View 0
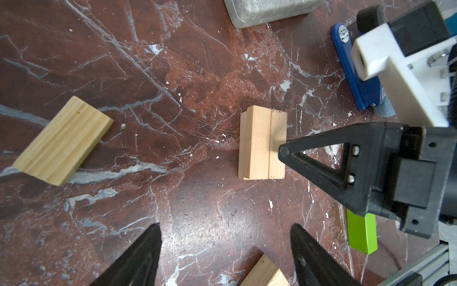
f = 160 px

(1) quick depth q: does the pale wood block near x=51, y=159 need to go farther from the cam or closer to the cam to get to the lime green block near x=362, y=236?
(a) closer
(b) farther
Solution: (b) farther
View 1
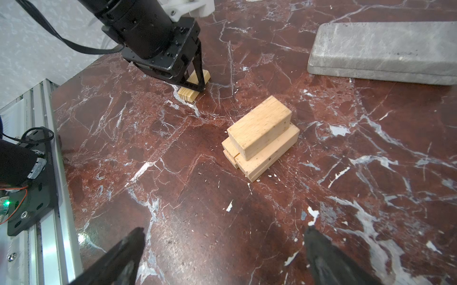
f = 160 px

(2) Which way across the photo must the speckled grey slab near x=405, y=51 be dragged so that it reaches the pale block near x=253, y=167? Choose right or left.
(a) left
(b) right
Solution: (a) left
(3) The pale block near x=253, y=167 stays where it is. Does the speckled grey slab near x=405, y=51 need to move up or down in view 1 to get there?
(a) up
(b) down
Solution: (b) down
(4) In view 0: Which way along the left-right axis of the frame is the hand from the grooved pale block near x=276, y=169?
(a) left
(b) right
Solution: (a) left
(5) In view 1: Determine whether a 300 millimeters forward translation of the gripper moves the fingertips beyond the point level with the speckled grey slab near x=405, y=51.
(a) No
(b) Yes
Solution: (b) Yes
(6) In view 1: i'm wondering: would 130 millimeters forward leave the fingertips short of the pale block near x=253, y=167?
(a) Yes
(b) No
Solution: (b) No
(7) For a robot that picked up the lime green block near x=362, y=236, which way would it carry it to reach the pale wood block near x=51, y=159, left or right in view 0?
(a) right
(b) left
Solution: (b) left
